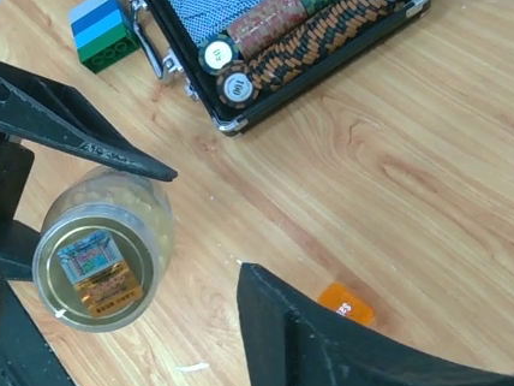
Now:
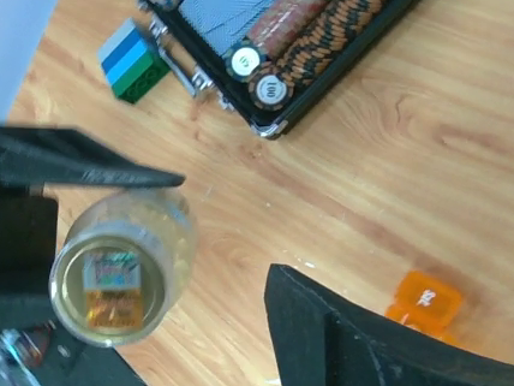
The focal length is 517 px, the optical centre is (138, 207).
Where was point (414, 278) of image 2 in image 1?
[335, 290]
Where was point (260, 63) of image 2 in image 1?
[232, 59]
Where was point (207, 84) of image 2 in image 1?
[176, 69]
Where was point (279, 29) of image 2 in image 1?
[258, 30]
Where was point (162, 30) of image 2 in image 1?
[142, 5]
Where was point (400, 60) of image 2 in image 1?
[361, 87]
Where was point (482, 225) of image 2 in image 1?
[402, 253]
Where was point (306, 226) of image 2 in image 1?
[244, 225]
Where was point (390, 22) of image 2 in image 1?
[361, 50]
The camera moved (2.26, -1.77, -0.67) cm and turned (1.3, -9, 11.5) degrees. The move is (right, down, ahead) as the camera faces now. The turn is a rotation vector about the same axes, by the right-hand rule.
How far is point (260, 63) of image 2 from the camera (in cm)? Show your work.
Match in image 1: (232, 59)
Lens distortion: small
Without the rotation = (232, 59) rotated by (-1.3, 9, -11.5) degrees = (286, 42)
Parallax in x = 286 − 260 = 26 px
Pixels from centre = 286 − 138 = 148 px
Depth = (focal length × move right − pixels from centre × move ahead) / parallax = (517 × 2.26 − 148 × (-0.67)) / 26 = (1168.42 − (-99.16)) / 26 = 1267.58 / 26 = 48.8 cm
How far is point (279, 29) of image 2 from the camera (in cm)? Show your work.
Match in image 1: (258, 30)
Lens distortion: small
Without the rotation = (258, 30) rotated by (-1.3, 9, -11.5) degrees = (307, 6)
Parallax in x = 307 − 279 = 28 px
Pixels from centre = 307 − 138 = 169 px
Depth = (focal length × move right − pixels from centre × move ahead) / parallax = (517 × 2.26 − 169 × (-0.67)) / 28 = (1168.42 − (-113.23)) / 28 = 1281.65 / 28 = 45.8 cm
